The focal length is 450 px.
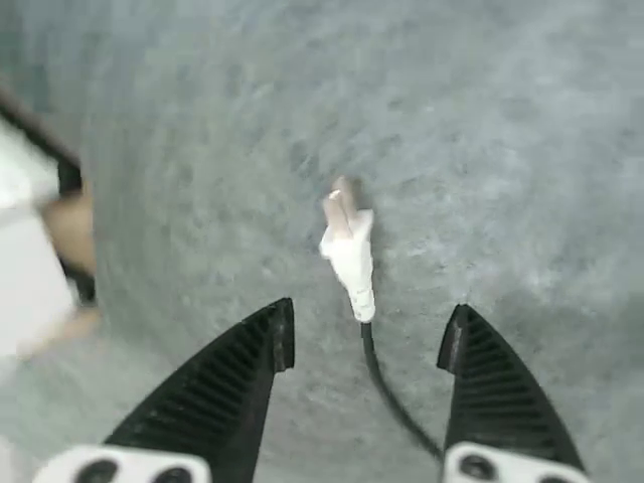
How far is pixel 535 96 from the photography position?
135 millimetres

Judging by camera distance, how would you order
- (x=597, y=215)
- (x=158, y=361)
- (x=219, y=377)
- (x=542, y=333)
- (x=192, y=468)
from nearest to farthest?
(x=192, y=468), (x=219, y=377), (x=597, y=215), (x=542, y=333), (x=158, y=361)

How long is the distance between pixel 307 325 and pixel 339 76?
0.329 feet

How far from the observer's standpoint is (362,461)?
22.4 cm

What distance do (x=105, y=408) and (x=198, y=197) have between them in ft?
0.48

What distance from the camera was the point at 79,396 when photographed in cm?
24.4

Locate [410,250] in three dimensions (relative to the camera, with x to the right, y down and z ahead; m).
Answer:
(0.028, 0.003, 0.166)

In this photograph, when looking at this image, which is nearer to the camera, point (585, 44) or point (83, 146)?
point (585, 44)

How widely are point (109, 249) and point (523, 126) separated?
0.546 ft

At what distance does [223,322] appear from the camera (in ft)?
0.65

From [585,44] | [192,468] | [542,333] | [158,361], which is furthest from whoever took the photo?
[158,361]

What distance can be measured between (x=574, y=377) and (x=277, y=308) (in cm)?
12.8

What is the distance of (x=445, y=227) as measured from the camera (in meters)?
0.16

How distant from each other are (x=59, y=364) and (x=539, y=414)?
0.771 feet

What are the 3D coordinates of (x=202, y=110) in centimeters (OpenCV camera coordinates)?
(-4.5, -4.6, 15.7)

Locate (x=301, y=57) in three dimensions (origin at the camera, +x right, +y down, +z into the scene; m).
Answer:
(-0.010, -0.058, 0.143)

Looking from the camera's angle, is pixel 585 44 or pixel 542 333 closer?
pixel 585 44

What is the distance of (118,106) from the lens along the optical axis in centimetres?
16.2

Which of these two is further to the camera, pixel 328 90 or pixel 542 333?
pixel 542 333

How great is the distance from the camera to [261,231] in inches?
6.87

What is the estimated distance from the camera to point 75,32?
0.15 metres

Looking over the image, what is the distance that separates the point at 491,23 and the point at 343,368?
142mm

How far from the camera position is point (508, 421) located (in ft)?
0.28
